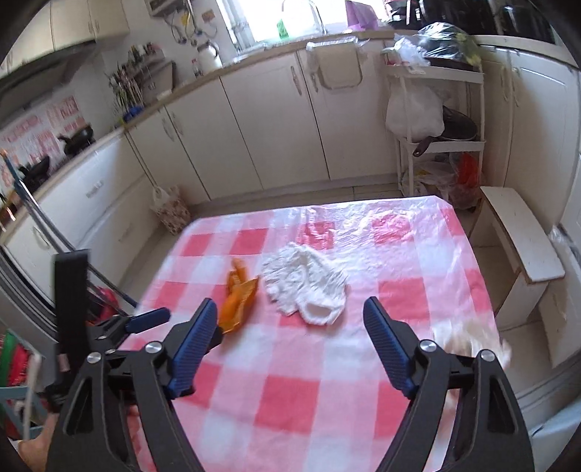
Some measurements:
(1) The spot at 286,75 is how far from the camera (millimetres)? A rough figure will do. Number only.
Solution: 810
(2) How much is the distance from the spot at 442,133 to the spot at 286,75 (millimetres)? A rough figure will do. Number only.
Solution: 679
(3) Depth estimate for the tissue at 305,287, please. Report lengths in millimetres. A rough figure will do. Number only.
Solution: 268
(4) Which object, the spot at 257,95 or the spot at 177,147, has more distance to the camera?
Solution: spot at 177,147
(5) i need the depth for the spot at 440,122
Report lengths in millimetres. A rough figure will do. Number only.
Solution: 578
